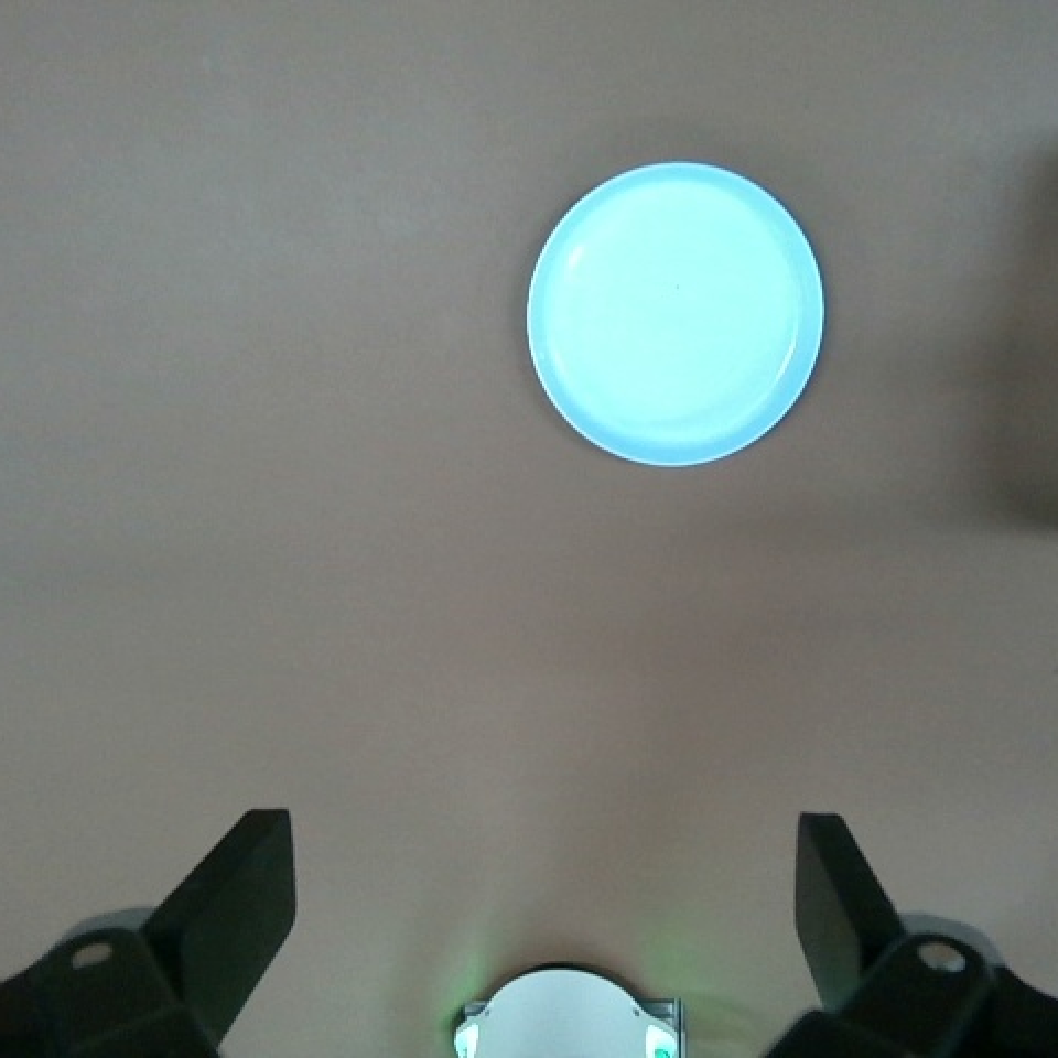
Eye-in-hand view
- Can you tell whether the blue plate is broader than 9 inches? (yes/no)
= No.
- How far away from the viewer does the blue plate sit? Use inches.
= 21.5
